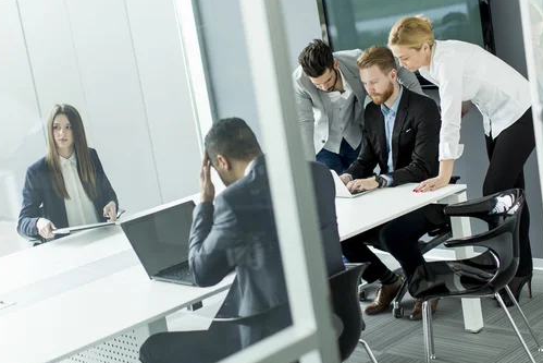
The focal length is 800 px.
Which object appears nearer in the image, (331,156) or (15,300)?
(15,300)

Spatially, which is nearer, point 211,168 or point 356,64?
point 211,168

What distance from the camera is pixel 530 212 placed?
15.8 ft

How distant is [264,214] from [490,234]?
1.88 meters

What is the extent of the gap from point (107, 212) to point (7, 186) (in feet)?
0.84

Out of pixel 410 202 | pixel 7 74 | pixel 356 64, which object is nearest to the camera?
pixel 7 74

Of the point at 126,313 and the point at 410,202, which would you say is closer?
the point at 126,313

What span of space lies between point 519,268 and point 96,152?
3.25 m

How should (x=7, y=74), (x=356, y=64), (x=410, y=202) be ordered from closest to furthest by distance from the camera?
(x=7, y=74), (x=410, y=202), (x=356, y=64)

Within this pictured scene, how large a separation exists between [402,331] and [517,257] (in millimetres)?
1151

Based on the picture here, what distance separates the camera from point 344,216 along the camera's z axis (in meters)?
3.65

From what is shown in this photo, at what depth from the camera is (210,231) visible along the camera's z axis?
1.57 meters

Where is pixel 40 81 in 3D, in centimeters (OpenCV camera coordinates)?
(-42, -18, 145)

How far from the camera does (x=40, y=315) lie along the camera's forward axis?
1538mm

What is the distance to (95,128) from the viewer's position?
1509mm

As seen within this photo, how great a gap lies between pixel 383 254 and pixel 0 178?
4.25 meters

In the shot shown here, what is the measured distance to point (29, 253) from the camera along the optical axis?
1505mm

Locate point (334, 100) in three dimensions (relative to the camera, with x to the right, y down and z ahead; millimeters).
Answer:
(363, -464, 4618)

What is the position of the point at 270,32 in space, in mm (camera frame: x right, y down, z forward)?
(-2, -283, 1521)

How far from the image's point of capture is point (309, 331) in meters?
1.58

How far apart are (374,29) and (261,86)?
12.6ft

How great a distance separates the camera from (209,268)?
162cm

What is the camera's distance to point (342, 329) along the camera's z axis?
271 centimetres
